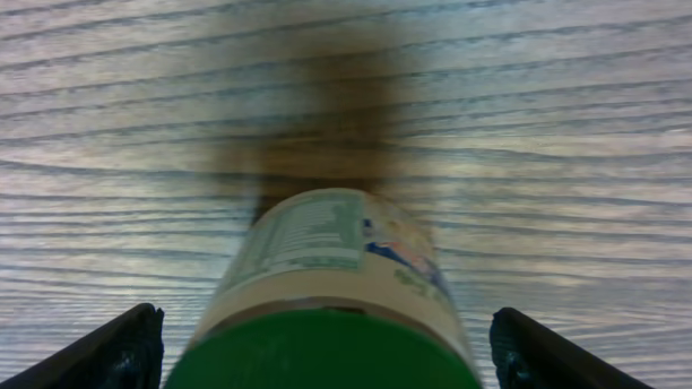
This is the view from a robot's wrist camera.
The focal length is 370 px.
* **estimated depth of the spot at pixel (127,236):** 128 millimetres
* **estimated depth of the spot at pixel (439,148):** 115 millimetres
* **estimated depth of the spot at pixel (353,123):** 113 millimetres
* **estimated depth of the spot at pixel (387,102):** 110 millimetres
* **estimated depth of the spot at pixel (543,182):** 119 millimetres
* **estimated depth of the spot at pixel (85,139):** 115 millimetres
